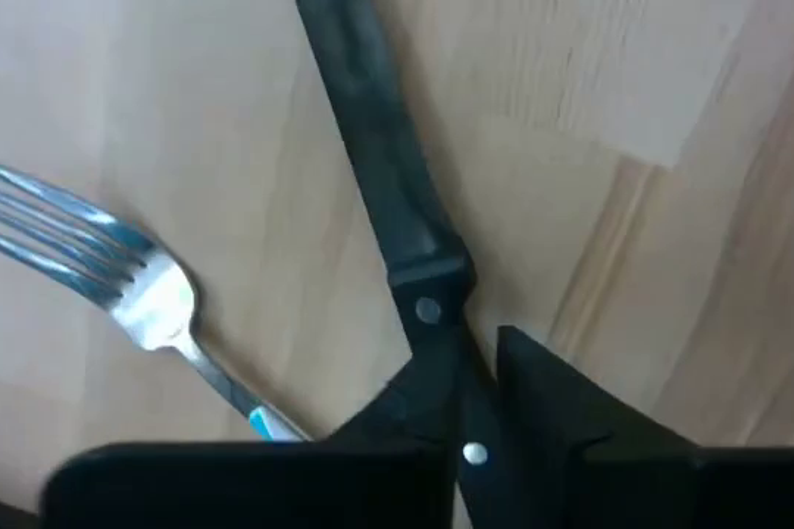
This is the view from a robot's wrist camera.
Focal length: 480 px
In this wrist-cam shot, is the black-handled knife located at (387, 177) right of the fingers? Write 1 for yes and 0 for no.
0
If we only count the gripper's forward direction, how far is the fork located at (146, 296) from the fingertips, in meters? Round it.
0.02 m
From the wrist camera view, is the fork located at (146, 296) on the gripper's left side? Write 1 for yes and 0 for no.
1
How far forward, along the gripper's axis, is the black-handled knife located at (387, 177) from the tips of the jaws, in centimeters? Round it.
1 cm
